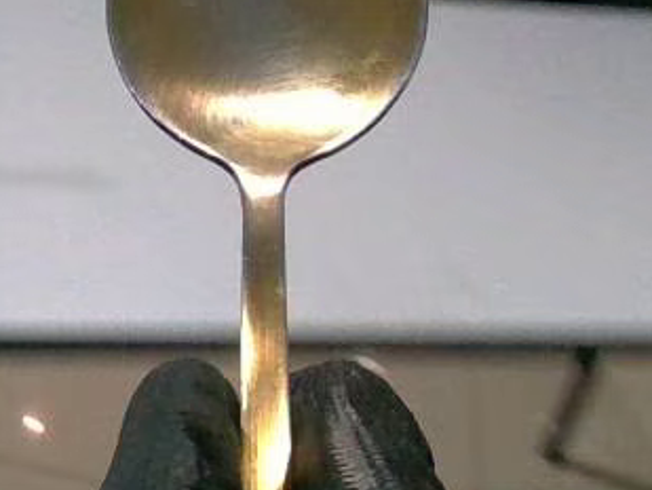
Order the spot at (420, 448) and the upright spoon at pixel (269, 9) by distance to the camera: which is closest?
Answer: The spot at (420, 448)
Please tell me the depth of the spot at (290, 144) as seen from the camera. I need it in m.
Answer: 0.12 m
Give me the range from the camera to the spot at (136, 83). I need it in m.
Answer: 0.12 m
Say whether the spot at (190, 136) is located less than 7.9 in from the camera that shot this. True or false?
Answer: True
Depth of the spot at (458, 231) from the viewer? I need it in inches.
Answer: 18 in
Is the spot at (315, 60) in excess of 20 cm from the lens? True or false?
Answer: False
